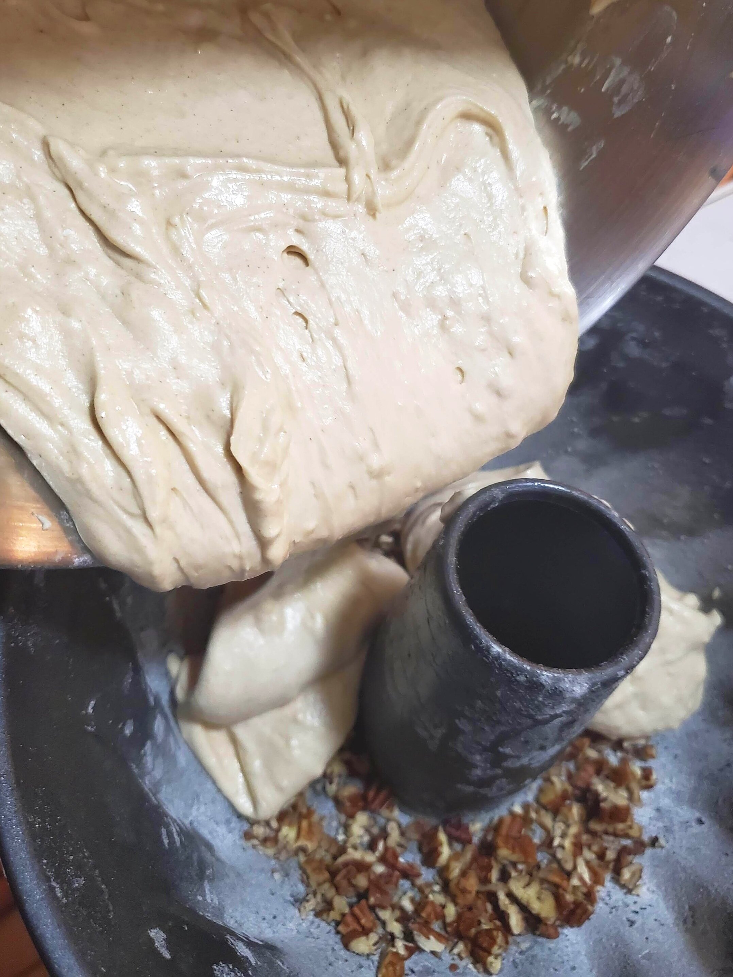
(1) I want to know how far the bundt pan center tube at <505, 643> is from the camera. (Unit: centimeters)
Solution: 26.0 cm.
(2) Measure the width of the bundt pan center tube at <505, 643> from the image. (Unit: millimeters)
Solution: 59 mm.
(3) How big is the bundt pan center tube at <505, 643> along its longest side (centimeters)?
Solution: 9.5 cm.
